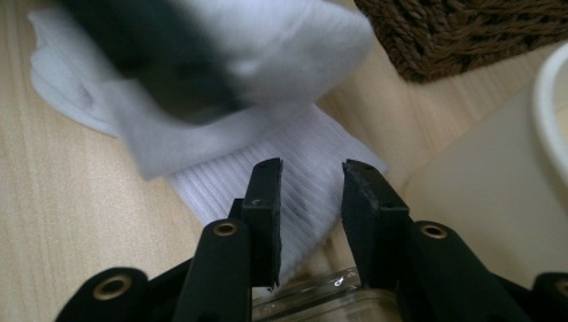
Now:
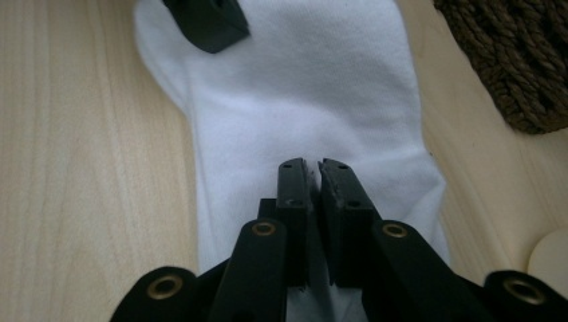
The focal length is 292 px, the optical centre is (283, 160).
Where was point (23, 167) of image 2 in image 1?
out of view
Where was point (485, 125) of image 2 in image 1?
[379, 77]
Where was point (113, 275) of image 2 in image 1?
[16, 224]
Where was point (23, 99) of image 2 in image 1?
out of view
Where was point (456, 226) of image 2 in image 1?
hidden
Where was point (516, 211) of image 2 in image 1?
[403, 150]
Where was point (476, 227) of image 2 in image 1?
hidden
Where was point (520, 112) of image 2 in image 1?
[404, 61]
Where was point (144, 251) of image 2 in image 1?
[48, 202]
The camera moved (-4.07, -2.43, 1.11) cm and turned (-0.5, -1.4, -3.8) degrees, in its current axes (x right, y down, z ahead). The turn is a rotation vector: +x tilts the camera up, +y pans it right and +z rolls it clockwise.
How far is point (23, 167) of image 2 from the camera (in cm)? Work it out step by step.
Same point in image 1: out of view, so can't triangulate
Estimated depth ≈ 11.4 cm
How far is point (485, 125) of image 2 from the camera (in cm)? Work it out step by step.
Same point in image 1: (379, 77)
Lens distortion: small
With the camera's turn undone = (379, 77) rotated by (0.5, 1.4, 3.8) degrees = (393, 80)
Disparity in x = 393 − 485 = -92 px
Pixels from centre = 393 − 283 = 110 px
Depth = (focal length × move right − pixels from centre × move ahead) / disparity = (292 × (-4.07) − 110 × 1.11) / (-92) = (-1188.44 − 122.1) / (-92) = -1310.54 / (-92) = 14.2 cm
